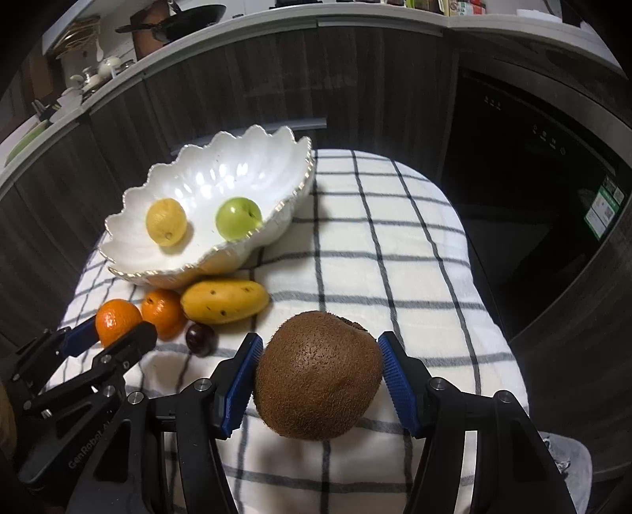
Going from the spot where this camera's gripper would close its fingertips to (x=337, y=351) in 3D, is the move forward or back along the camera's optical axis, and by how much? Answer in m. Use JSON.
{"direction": "back", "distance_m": 0.041}

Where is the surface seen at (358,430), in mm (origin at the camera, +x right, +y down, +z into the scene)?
(27, 111, 144)

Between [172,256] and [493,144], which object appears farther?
[493,144]

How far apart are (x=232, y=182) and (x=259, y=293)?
23.3 cm

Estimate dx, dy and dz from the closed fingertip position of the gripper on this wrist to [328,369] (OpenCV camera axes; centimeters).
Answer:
(0.2, -0.1, -4.5)

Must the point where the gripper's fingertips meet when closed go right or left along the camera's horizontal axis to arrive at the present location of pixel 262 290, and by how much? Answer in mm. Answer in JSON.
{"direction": "left", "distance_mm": 49}

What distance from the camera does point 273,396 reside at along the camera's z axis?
0.083m

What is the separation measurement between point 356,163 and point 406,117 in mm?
470

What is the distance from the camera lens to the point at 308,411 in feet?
0.260

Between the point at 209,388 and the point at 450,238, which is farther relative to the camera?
the point at 450,238

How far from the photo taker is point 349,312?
0.670ft

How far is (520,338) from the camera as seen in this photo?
0.377 metres

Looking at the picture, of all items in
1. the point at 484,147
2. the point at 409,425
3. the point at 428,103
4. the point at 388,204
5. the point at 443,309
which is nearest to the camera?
the point at 409,425

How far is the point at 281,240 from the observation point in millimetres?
264

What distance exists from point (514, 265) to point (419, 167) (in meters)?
0.491

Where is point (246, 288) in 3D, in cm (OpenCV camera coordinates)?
(-5.9, 1.3, 18.9)

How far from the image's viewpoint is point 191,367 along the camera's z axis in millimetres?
181

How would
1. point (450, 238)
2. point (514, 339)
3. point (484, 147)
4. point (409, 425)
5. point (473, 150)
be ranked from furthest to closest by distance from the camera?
point (473, 150)
point (484, 147)
point (514, 339)
point (450, 238)
point (409, 425)

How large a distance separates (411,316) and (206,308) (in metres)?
0.167

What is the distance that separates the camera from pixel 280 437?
145 millimetres

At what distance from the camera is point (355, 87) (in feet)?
1.863

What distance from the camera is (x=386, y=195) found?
29.9 centimetres

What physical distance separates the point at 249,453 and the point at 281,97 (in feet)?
2.670

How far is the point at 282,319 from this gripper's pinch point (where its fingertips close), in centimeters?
8.4

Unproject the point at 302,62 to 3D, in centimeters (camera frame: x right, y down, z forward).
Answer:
(-5.0, -60.0, 50.7)

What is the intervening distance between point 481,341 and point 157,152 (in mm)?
1087

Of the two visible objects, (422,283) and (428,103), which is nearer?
(422,283)
